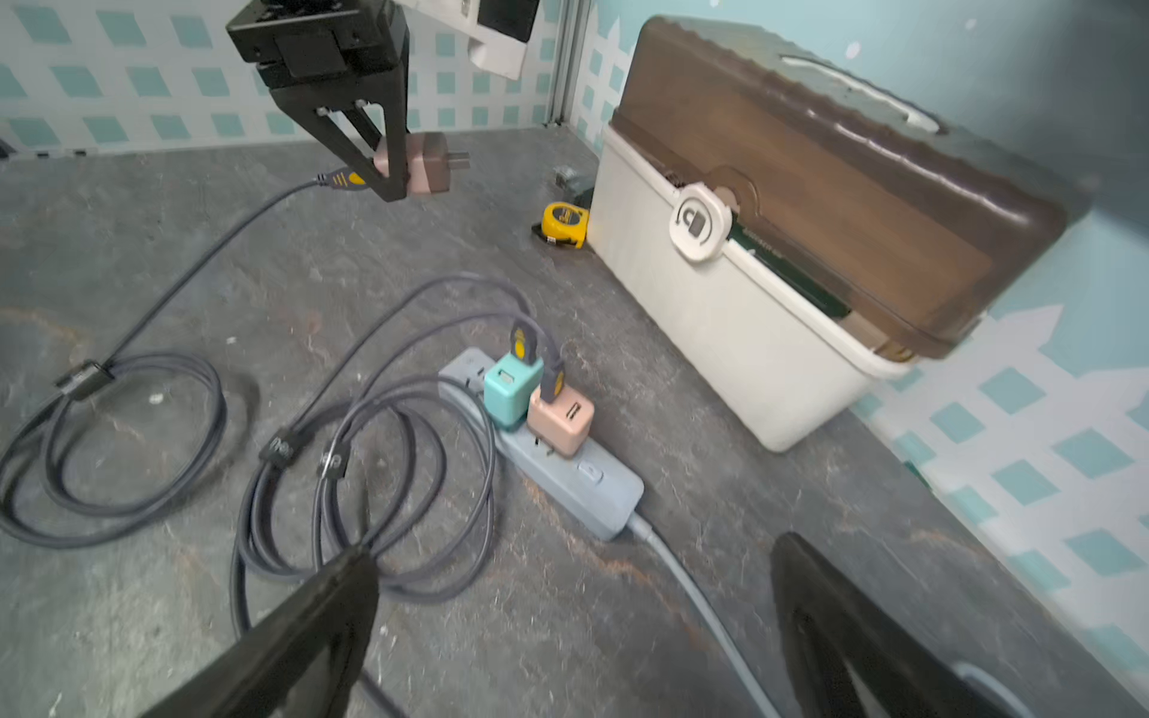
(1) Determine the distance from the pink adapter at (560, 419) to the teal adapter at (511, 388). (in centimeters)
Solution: Approx. 3.8 centimeters
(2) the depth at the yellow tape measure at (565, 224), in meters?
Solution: Approx. 0.476 meters
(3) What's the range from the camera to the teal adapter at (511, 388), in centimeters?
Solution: Approx. 26.4 centimeters
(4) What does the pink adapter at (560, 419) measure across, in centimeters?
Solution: Approx. 4.5 centimeters
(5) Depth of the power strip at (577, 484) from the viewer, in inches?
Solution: Approx. 11.1 inches
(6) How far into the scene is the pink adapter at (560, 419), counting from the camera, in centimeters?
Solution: Approx. 25.9 centimeters
